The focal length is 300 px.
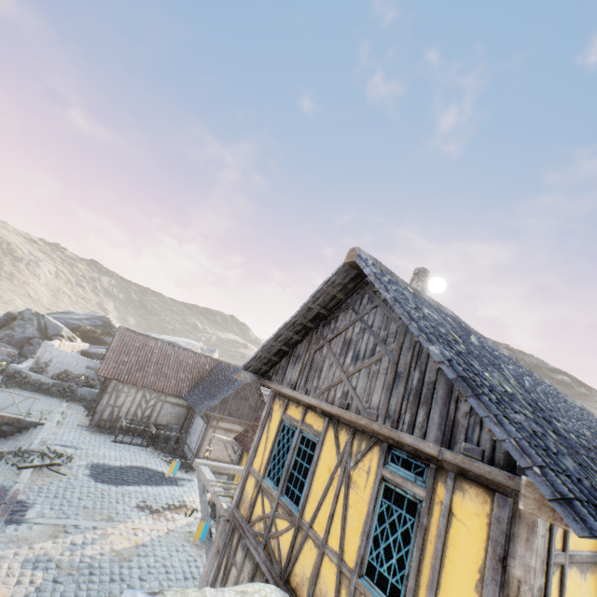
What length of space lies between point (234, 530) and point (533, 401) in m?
6.60

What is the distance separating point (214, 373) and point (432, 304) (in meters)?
19.0

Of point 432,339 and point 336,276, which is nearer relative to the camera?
point 432,339

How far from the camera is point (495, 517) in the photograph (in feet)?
10.4

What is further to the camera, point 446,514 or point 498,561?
point 446,514

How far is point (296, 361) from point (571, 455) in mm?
4861

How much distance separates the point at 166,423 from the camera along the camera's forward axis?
19.8m

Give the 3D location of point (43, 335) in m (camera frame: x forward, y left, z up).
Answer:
(29.39, 25.12, -3.63)

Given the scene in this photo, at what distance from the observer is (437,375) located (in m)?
4.11

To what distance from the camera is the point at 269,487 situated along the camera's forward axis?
6328mm

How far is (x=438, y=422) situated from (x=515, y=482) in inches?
37.5

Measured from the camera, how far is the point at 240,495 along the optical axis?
702 cm

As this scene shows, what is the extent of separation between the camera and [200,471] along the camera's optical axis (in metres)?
9.31

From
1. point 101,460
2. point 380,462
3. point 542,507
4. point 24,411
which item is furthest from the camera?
point 24,411

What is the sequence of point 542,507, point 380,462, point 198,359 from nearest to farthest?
point 542,507 → point 380,462 → point 198,359

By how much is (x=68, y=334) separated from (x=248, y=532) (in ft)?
110

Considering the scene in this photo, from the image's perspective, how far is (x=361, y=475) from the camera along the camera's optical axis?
4707mm

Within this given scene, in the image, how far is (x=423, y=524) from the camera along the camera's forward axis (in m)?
3.68

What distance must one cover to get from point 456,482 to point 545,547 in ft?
2.88

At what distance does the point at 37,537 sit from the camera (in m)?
8.34

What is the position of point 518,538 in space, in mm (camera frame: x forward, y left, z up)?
(3014, -2218, -2425)

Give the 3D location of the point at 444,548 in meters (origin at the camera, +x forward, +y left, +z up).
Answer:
(3.45, -1.69, -2.88)
